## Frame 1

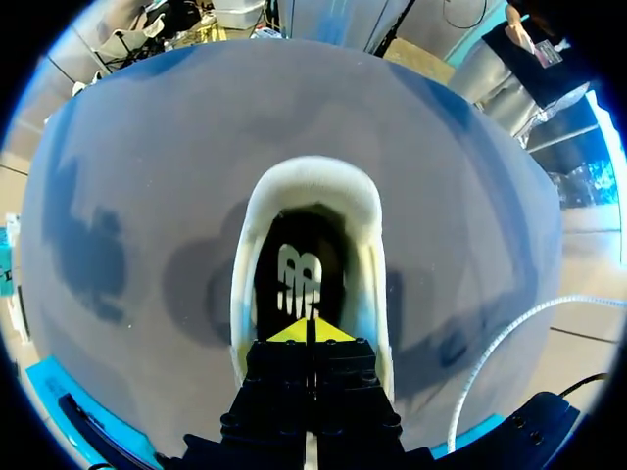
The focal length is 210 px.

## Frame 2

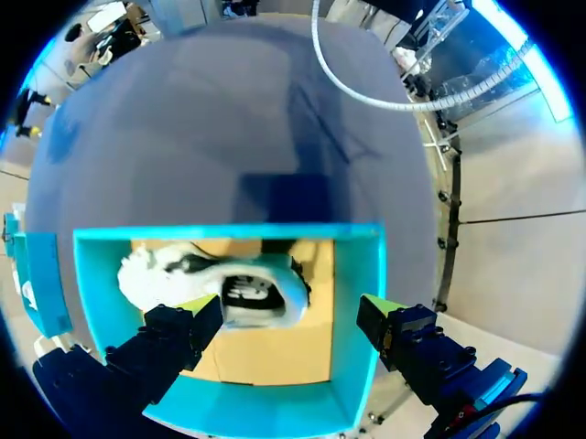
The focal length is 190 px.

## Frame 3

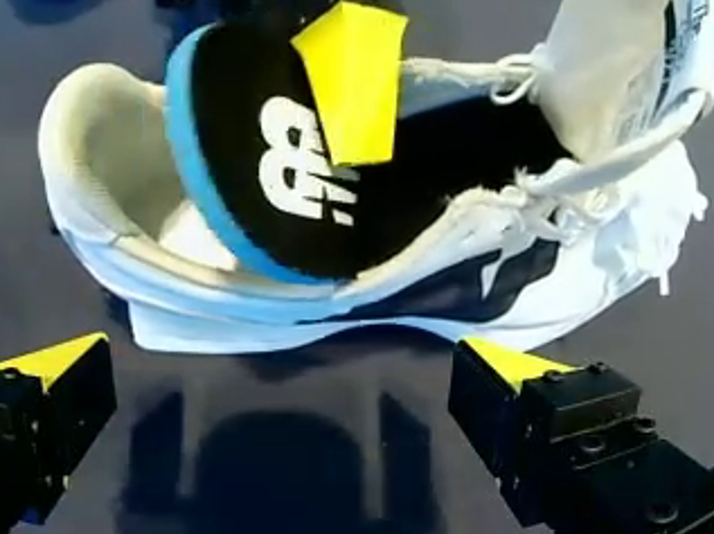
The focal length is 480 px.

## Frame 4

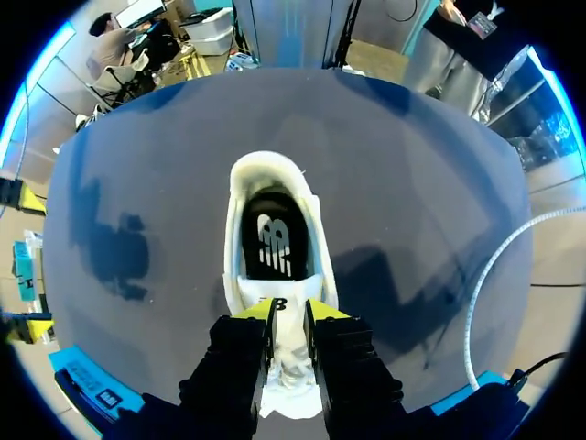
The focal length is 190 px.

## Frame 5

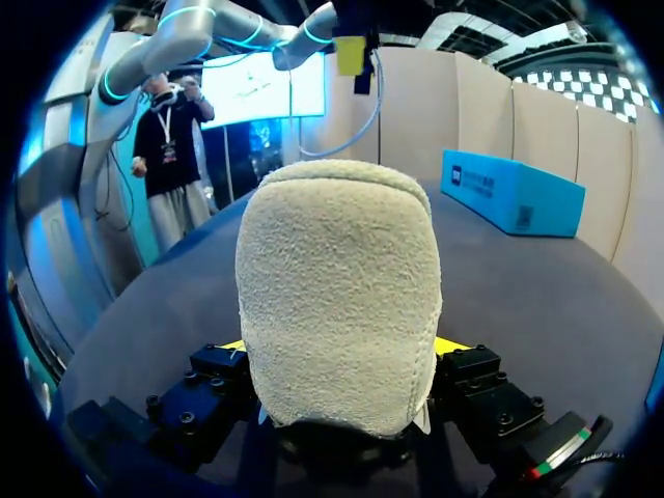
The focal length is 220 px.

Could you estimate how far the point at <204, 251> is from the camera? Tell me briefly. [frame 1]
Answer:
Depth: 16.5cm.
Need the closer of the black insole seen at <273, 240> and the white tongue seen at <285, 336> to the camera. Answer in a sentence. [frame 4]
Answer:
That would be the white tongue.
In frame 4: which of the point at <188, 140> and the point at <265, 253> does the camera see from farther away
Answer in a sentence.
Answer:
That's the point at <188, 140>.
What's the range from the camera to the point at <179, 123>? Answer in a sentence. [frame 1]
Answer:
Its depth is about 16.5cm.
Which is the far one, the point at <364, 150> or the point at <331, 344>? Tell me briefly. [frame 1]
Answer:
the point at <364, 150>
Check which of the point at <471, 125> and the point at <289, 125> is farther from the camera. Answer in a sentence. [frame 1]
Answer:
It's the point at <471, 125>.
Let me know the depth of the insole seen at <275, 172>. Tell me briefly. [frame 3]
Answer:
About 10.4cm.
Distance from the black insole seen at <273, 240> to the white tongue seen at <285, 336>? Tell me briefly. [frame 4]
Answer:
roughly 9.1cm
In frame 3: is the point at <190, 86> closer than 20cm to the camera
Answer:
Yes.
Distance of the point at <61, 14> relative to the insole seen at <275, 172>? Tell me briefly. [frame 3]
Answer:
About 27.0cm, straight-line.
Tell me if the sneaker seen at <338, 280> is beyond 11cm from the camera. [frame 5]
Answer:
No.
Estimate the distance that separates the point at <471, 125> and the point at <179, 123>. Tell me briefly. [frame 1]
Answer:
Roughly 39.3cm in a straight line.
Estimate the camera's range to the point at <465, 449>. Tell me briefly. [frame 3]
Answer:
Depth: 20.1cm.
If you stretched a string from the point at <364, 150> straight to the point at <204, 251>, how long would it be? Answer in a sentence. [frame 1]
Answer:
It comes to 17.7cm.
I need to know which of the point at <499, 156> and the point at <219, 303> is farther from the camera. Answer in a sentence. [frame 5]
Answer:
The more distant is the point at <499, 156>.
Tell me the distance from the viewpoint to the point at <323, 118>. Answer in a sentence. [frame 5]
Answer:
I'd say 164.4cm.
